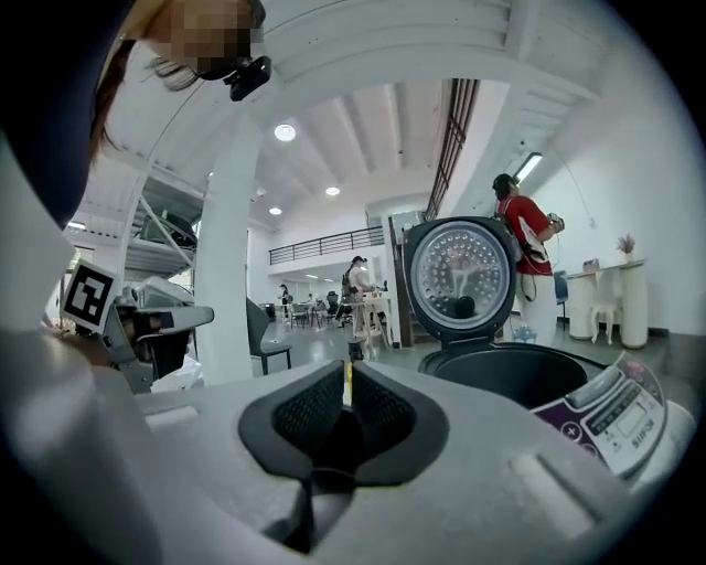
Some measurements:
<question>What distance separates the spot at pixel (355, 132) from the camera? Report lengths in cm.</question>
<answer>435.8 centimetres.</answer>
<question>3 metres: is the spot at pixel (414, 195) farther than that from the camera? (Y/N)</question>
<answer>Y.</answer>
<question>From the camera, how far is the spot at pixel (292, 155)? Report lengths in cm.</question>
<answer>464.1 centimetres.</answer>
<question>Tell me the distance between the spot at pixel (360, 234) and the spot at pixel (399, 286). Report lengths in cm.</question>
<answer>441.8 centimetres.</answer>
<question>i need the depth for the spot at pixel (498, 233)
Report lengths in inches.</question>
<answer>11.4 inches.</answer>
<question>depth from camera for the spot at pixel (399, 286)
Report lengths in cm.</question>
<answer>233.6 centimetres.</answer>
